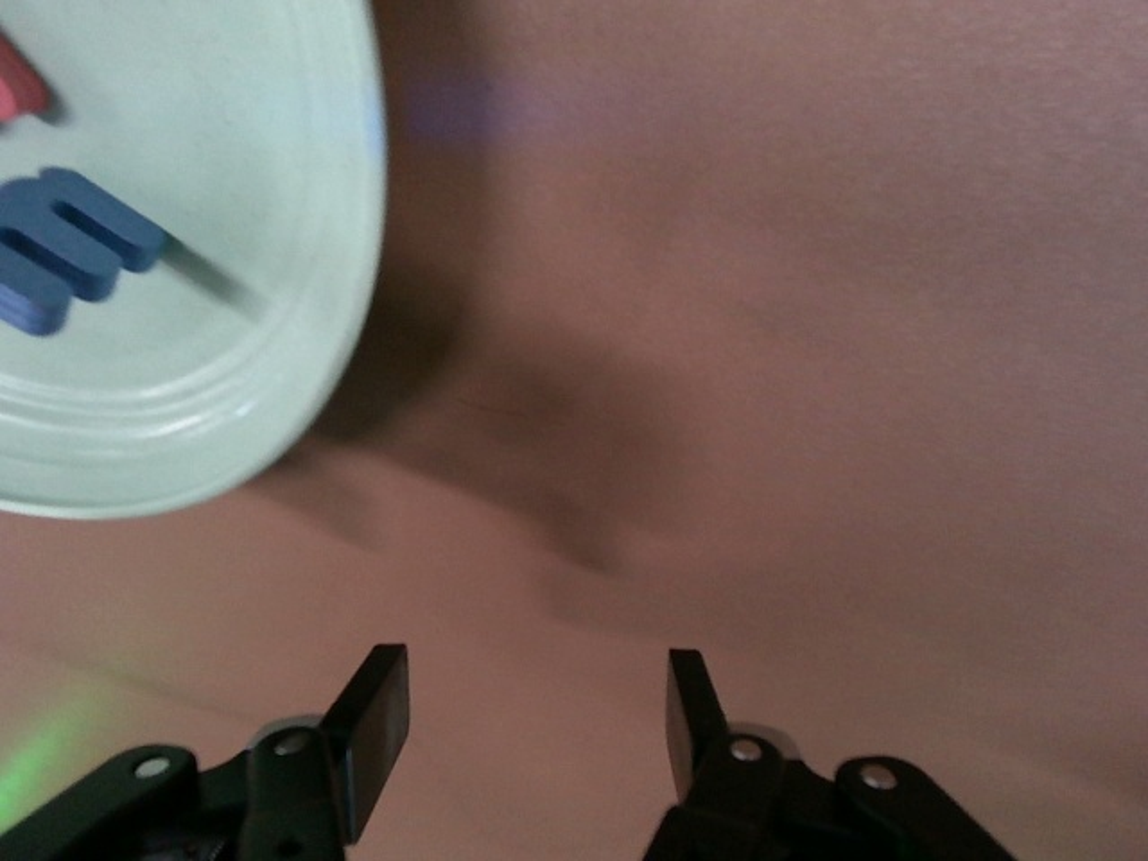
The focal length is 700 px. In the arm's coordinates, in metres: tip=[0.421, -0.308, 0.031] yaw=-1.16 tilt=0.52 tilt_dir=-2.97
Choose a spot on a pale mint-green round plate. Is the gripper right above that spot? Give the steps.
Pale mint-green round plate: at (225, 115)
Spot straight below the gripper: (560, 579)
Error right in the picture: about -0.058 m
Error up in the picture: about 0.122 m
Picture right, in the arm's axes = (cos(yaw), sin(yaw)) = (cos(-1.16), sin(-1.16)) = (0.399, -0.917)
Picture up, in the arm's axes = (-sin(yaw), cos(yaw)) = (0.917, 0.399)
Move = error right * picture right + error up * picture up = -0.058 * (0.399, -0.917) + 0.122 * (0.917, 0.399) = (0.089, 0.102) m
Target = tip + move = (0.421, -0.308) + (0.089, 0.102) = (0.510, -0.206) m
Length of the move = sqrt(0.089^2 + 0.102^2) = 0.135 m
Lined up (within 0.02 m)? 0.135 >= 0.02, so no
